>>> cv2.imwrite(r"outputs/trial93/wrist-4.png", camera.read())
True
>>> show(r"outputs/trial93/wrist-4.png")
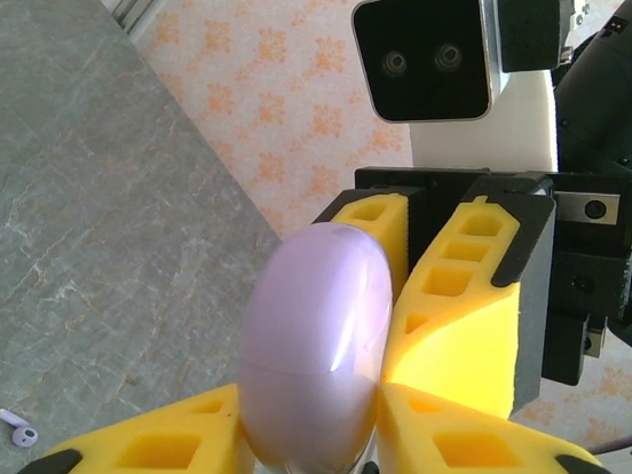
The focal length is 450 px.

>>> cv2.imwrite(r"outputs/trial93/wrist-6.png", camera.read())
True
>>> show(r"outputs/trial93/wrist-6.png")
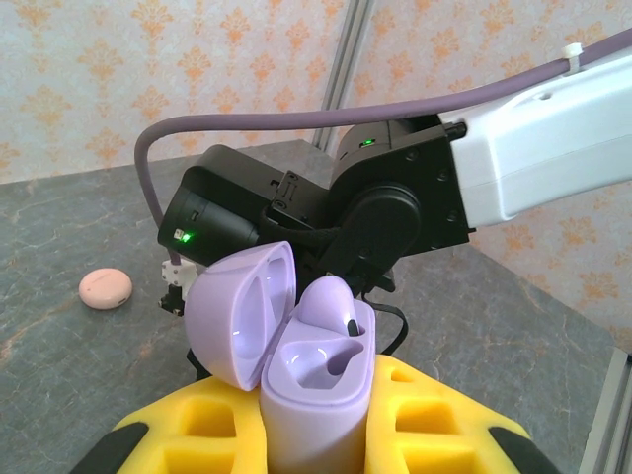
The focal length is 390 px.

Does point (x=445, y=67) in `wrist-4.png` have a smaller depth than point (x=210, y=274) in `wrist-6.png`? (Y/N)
N
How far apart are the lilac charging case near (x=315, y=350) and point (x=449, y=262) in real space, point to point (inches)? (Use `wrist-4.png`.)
around 2.2 inches
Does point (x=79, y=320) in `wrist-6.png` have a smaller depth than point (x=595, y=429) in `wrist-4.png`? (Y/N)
Y
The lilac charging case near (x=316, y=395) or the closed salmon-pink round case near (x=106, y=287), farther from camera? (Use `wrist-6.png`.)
the closed salmon-pink round case
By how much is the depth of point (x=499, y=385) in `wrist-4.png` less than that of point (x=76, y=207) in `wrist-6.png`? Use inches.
16.3 inches
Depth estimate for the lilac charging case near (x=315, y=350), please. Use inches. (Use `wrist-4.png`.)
around 2.7 inches
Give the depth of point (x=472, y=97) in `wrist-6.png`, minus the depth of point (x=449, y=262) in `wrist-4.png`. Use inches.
2.5 inches
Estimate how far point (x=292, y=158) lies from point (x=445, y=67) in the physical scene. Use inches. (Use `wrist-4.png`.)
around 23.6 inches
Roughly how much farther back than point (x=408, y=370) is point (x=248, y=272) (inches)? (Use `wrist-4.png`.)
around 20.4 inches
